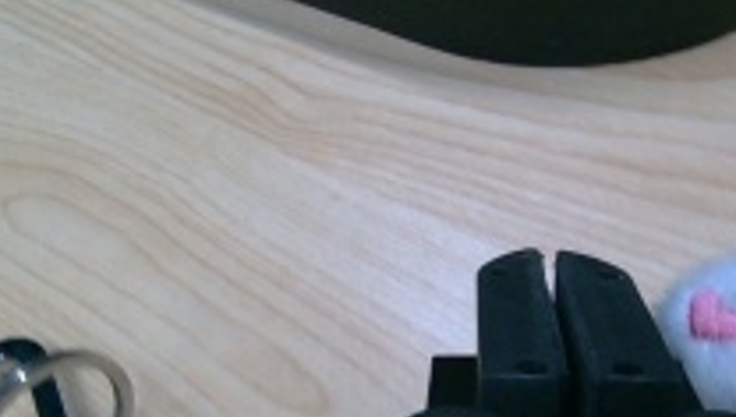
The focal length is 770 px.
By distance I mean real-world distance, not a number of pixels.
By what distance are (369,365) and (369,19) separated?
0.345 feet

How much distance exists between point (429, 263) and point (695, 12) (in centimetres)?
8.8

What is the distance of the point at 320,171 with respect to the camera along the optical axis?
18.4cm

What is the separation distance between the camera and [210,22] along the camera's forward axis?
0.233 metres

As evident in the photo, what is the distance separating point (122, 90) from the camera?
0.220 m

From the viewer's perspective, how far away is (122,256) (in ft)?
0.590

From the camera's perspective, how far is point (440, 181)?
0.572 ft

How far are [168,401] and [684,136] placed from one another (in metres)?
0.123

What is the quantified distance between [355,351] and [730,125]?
0.322 ft

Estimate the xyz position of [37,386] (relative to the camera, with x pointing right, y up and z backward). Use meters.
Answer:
(-0.061, -0.034, -0.151)

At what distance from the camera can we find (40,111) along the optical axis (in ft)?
0.725

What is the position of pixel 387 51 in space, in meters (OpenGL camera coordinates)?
(0.006, 0.041, -0.209)

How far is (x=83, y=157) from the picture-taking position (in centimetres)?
20.5

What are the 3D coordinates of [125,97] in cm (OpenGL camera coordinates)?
(-6.2, 2.9, -21.8)

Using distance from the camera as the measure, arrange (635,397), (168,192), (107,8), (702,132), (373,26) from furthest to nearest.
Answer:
(107,8) > (373,26) > (168,192) > (702,132) > (635,397)

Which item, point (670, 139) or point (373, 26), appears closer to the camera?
point (670, 139)

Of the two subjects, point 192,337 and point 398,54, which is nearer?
point 192,337

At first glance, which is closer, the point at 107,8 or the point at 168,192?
the point at 168,192

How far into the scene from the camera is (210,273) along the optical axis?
171mm

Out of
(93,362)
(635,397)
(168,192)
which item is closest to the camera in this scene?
(635,397)

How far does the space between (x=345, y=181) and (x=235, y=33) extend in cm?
7.0

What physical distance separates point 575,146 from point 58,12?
164 mm

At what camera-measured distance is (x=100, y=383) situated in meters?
0.158
